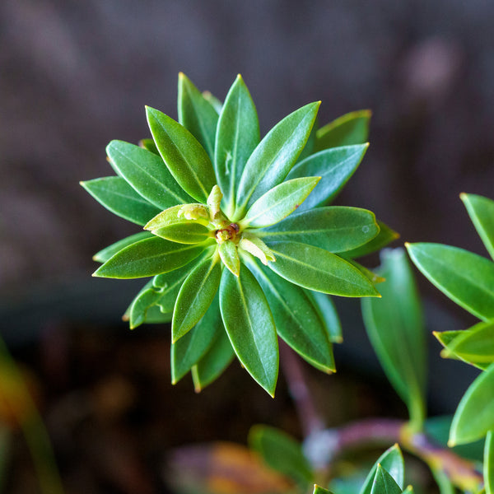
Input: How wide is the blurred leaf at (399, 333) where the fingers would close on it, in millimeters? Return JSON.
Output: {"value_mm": 19}
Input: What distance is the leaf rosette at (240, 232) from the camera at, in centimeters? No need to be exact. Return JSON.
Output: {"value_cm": 20}
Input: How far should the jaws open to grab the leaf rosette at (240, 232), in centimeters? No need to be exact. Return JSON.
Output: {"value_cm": 8}
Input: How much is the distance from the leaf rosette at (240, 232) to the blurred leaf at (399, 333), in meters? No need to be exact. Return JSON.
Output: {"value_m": 0.11}
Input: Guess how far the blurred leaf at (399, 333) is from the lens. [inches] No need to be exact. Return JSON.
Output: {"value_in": 11}
